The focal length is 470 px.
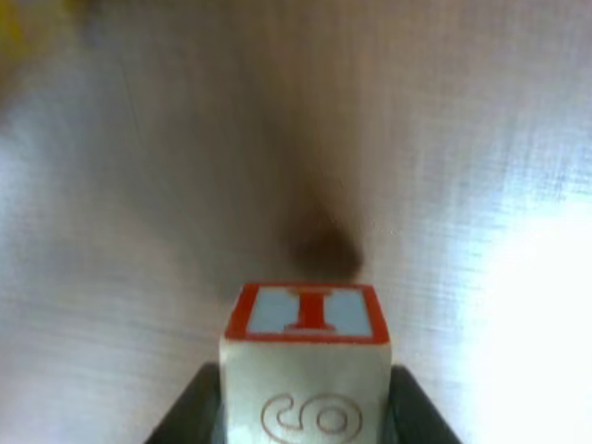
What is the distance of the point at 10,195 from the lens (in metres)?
0.116

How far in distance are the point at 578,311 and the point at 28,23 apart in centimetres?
13.5

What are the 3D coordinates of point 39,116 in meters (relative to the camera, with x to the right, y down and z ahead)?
(-0.055, -0.023, 0.101)

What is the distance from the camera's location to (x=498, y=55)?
81mm

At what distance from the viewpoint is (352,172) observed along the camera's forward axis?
0.098m

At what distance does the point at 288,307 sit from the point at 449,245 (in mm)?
40

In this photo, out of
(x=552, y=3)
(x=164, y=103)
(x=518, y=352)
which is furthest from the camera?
(x=518, y=352)

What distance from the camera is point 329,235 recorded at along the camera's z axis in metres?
0.108

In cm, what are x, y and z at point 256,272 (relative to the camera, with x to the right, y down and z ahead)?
(-1.0, 1.3, 11.8)

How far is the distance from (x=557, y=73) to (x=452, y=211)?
0.033 m

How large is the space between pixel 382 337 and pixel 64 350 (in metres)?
0.114

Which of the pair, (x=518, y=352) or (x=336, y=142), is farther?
(x=518, y=352)

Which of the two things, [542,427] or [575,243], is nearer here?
[575,243]

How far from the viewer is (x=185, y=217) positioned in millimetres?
111

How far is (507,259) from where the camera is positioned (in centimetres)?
10.5

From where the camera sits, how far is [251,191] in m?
0.105

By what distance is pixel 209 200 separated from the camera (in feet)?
0.353

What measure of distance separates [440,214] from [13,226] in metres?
0.106

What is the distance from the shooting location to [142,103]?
9.6cm

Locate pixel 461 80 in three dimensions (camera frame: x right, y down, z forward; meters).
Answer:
(0.030, -0.026, 0.084)

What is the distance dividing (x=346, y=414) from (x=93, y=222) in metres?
0.077

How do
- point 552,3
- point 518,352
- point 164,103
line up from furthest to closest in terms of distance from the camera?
point 518,352 → point 164,103 → point 552,3

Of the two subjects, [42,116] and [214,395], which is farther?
[42,116]
